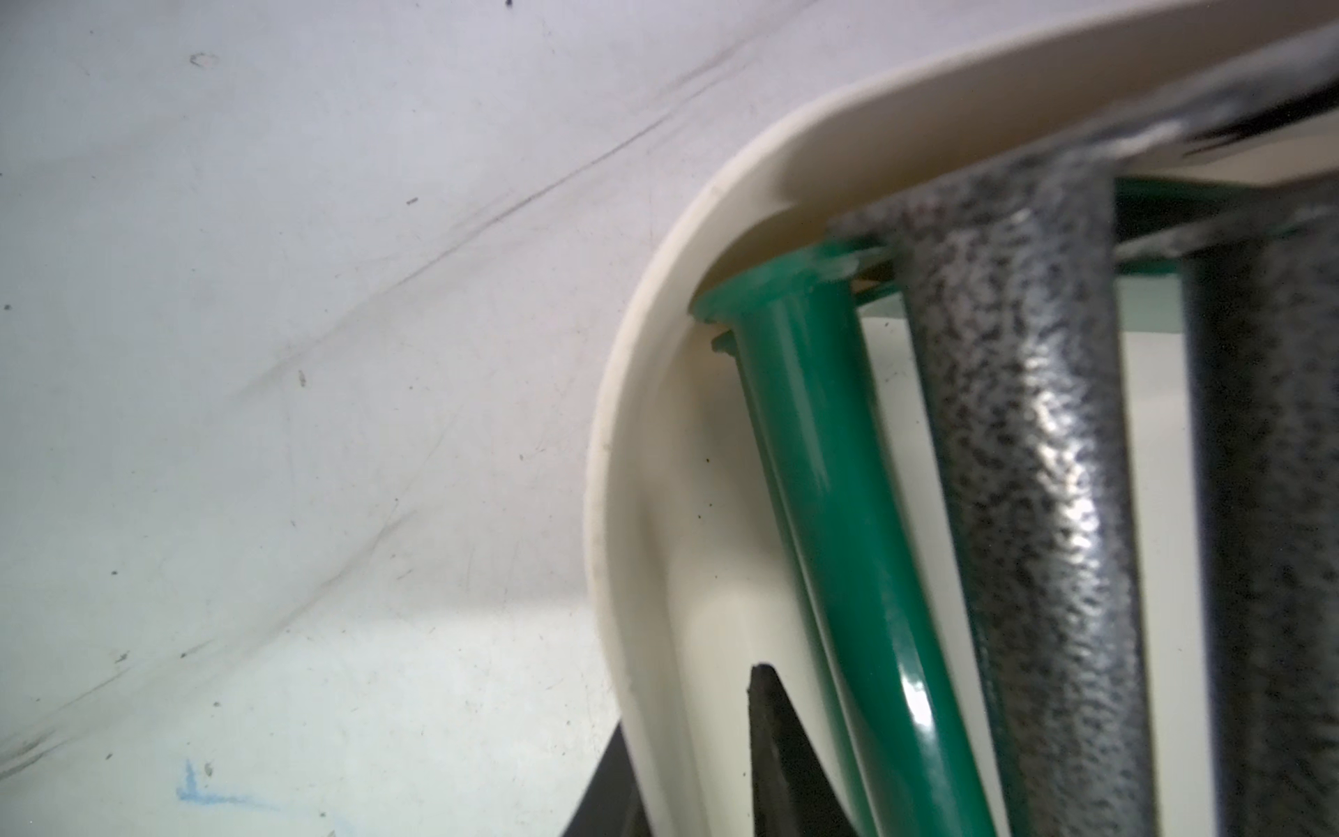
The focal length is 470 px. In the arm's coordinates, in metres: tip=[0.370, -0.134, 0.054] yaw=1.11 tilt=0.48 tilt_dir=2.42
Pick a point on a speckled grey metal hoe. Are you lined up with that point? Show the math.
Speckled grey metal hoe: at (1001, 231)
Spot straight below the gripper: (671, 609)
Offset right in the image ≈ 0.032 m
Offset up in the image ≈ 0.072 m
Image right, in the arm's axes = (cos(yaw), sin(yaw)) = (cos(1.11), sin(1.11)) = (0.445, 0.896)
Image up, in the arm's axes = (-sin(yaw), cos(yaw)) = (-0.896, 0.445)
Move = offset right · image right + offset up · image up = 0.032 · (0.445, 0.896) + 0.072 · (-0.896, 0.445) = (-0.050, 0.061) m
Target = tip + move = (0.370, -0.134) + (-0.050, 0.061) = (0.320, -0.073) m
Distance to move = √((-0.050)² + 0.061²) = 0.079 m
Lined up (within 0.02 m)? 0.079 ≥ 0.02, so no
